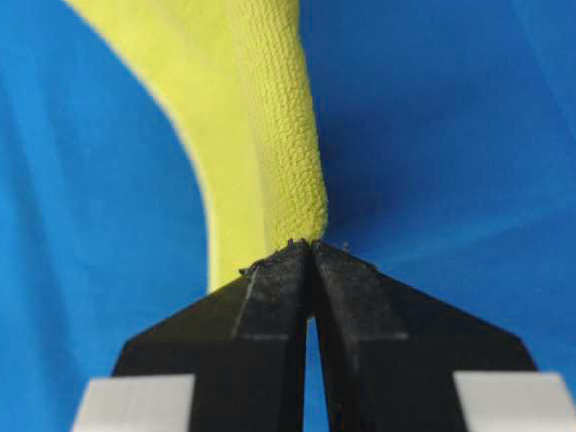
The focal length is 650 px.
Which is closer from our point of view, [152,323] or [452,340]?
[452,340]

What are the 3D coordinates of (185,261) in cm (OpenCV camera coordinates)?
(-5.4, 2.4, 33.6)

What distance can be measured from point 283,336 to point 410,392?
0.022m

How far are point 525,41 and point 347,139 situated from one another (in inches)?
4.31

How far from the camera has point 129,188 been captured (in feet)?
1.146

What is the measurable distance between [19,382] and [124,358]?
11.10 inches

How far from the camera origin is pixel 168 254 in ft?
1.109

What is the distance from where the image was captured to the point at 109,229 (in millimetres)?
345

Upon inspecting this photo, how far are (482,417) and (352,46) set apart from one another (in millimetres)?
305

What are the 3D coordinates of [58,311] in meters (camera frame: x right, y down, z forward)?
(-0.121, 0.050, 0.338)

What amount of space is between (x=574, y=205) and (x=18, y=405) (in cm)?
29.9

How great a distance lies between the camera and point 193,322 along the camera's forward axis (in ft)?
0.316

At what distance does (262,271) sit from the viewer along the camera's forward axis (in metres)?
0.125

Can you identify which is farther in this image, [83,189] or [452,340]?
[83,189]

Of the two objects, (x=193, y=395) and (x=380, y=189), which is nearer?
(x=193, y=395)

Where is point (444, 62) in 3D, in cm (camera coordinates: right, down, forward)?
(8.4, -8.3, 35.0)

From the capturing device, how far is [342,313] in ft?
0.342

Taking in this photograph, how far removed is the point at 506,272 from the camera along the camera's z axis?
0.318 meters

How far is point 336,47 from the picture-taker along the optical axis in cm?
35.8

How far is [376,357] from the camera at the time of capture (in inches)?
3.34

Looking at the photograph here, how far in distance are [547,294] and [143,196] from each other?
0.698 feet
